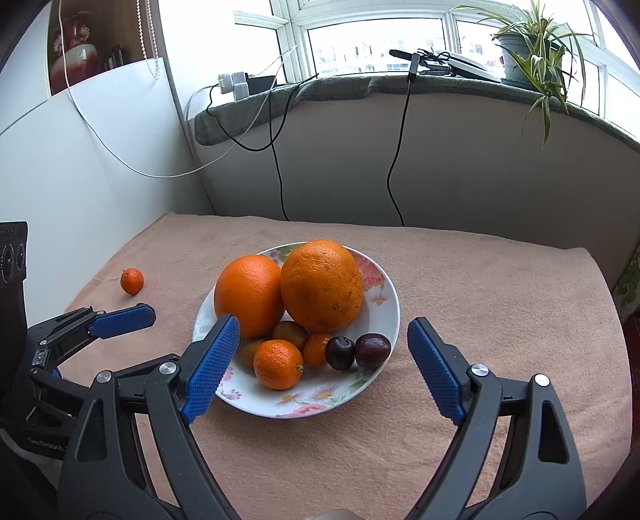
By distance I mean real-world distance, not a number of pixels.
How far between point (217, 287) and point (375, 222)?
1.134 feet

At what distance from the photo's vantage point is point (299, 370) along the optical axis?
158mm

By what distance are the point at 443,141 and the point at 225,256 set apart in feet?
1.234

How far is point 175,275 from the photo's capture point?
316 mm

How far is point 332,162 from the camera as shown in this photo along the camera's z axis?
0.423 m

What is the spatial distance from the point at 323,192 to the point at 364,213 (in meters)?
0.089

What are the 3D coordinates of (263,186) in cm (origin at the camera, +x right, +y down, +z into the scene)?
(-12.5, -14.6, 51.7)

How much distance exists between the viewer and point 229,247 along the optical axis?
341 mm

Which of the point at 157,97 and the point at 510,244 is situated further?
the point at 157,97

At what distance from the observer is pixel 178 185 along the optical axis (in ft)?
1.756

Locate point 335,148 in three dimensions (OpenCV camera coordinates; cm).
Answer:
(2.4, -18.3, 40.5)

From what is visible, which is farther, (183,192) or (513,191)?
(183,192)

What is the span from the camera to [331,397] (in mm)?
141

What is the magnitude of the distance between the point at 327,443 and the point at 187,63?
0.784 m

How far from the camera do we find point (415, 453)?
0.378 ft

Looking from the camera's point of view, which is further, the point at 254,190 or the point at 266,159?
the point at 254,190

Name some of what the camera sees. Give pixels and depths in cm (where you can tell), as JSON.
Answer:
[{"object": "small mandarin", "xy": [131, 280], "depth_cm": 28.8}, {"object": "floral white plate", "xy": [320, 404], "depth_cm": 13.6}, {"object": "white cabinet", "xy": [79, 169]}]

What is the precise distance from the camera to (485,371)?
0.214 feet
